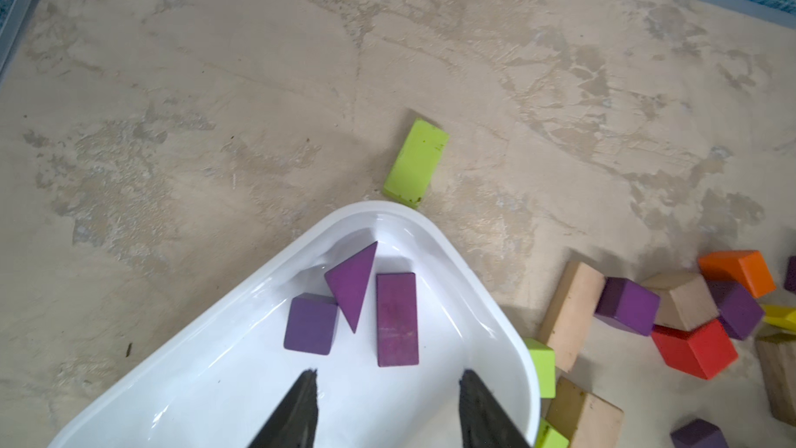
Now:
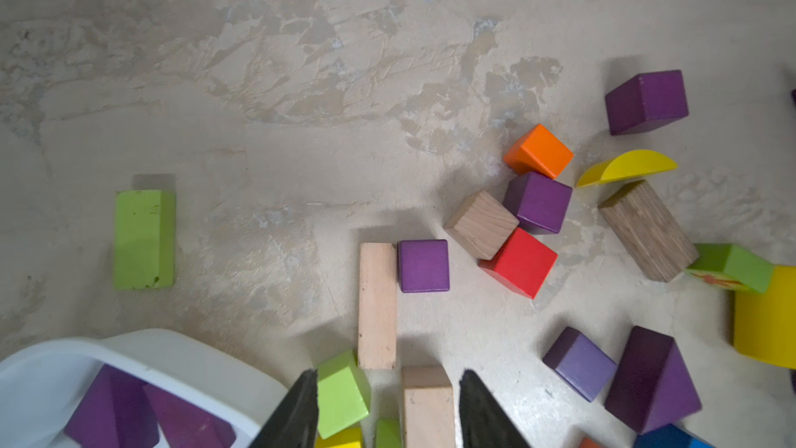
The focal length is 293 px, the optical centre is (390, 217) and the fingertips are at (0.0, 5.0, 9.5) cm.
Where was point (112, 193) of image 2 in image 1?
[398, 114]
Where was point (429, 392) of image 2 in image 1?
[606, 407]
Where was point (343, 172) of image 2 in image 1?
[575, 199]
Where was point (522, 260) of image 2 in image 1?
[710, 346]
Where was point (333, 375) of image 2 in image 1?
[538, 350]
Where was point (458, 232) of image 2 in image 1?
[670, 296]
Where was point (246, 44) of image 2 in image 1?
[541, 64]
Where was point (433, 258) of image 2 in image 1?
[643, 305]
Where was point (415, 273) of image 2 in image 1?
[628, 309]
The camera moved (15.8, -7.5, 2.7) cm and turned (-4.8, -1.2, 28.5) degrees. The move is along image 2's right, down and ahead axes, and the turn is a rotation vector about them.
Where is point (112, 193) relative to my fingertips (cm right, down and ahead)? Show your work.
Match in image 1: (398, 114)
Lens distortion: small
Without the rotation = (398, 114) rotated by (4.8, 1.2, -28.5) degrees = (346, 94)
Shift in x = 346 − 112 = 234 px
Pixels from centre = 346 − 390 = -44 px
Depth = (focal length × move right − pixels from centre × move ahead) ÷ shift = (293 × 15.8 − (-44) × 2.7) ÷ 234 = (4629.4 − (-118.8)) ÷ 234 = 4748.2 ÷ 234 = 20.3 cm
Right of the camera ≈ -19.3 cm
Down from the camera ≈ -1.5 cm
Offset = (right, down, depth) − fingertips = (-19.3, -1.5, 20.3) − (0.0, 5.0, 9.5) = (-19.3, -6.5, 10.8) cm
If I closed now, would that point be between the fingertips? no
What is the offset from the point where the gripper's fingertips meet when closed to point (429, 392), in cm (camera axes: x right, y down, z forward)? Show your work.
Match in image 1: (606, 407)
Lens distortion: small
Without the rotation = (606, 407) rotated by (4.8, 1.2, -28.5) degrees = (666, 255)
Shift in x = 666 − 429 = 237 px
Pixels from centre = 666 − 390 = 276 px
Depth = (focal length × move right − pixels from centre × move ahead) ÷ shift = (293 × 15.8 − 276 × 2.7) ÷ 237 = (4629.4 − 745.2) ÷ 237 = 3884.2 ÷ 237 = 16.4 cm
Right of the camera ≈ 2.2 cm
Down from the camera ≈ 9.2 cm
Offset = (right, down, depth) − fingertips = (2.2, 9.2, 16.4) − (0.0, 5.0, 9.5) = (2.2, 4.2, 6.9) cm
If I closed now, would that point be between the fingertips? no
